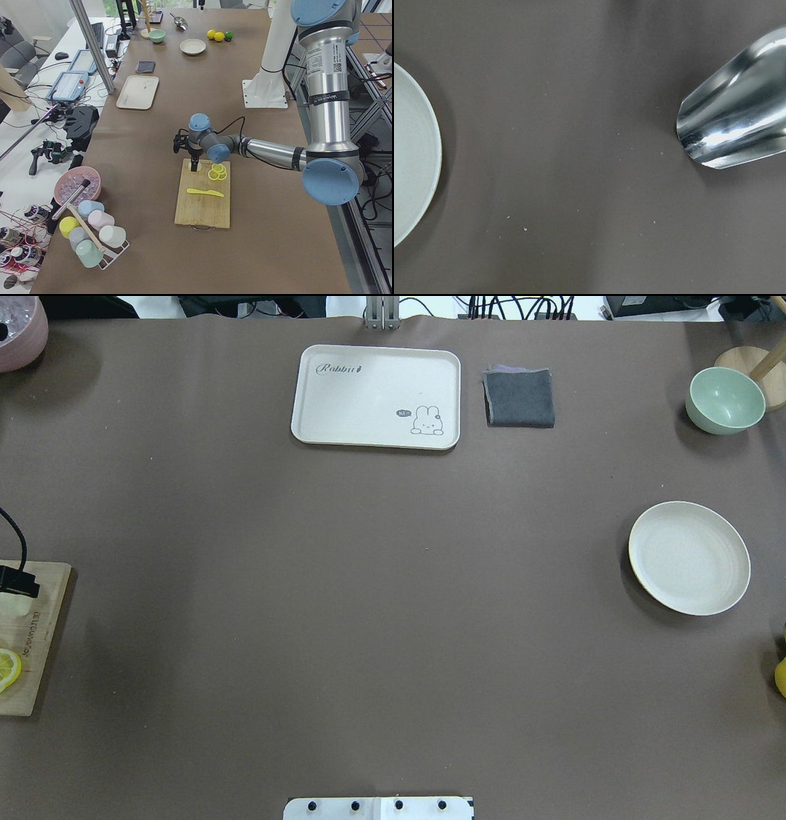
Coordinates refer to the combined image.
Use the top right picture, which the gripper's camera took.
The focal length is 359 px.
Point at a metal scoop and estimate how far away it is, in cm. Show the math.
Pixel: (763, 94)
Edge pixels: (749, 45), (784, 152)
Span in pixels = √((784 − 749)² + (152 − 45)²) = 113 px
Physical span ≈ 9.5 cm
Depth = focal length × physical span / span in pixels = 359 × 9.5 / 113 = 30.2 cm
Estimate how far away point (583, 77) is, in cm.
33.7
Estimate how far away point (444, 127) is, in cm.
34.1
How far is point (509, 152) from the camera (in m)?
0.34
